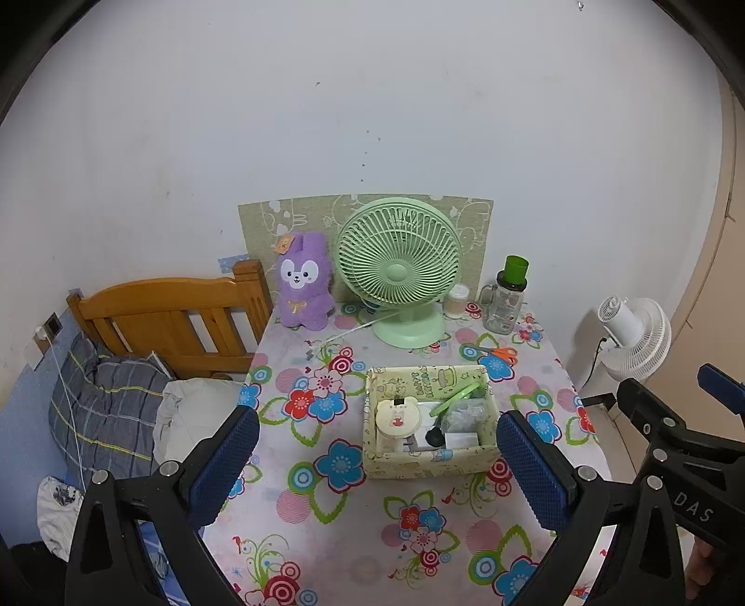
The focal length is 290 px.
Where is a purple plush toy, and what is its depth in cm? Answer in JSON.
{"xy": [303, 268], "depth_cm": 60.7}
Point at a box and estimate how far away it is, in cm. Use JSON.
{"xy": [425, 383], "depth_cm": 46.5}
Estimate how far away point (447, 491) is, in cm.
37.9
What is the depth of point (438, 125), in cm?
47.3
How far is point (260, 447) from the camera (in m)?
0.44
